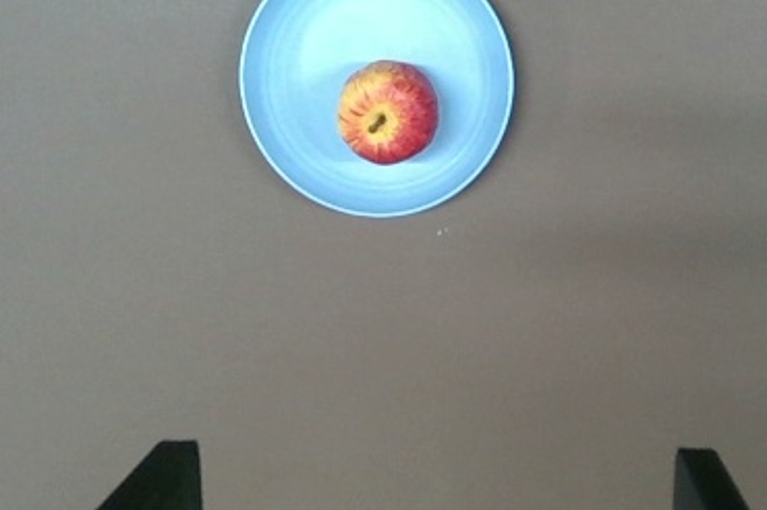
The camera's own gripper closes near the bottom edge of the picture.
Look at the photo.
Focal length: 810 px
the apple near column 386, row 112 L/R of the gripper: left
Wrist-cam up/down from the gripper's centerline toward the apple near column 386, row 112: up
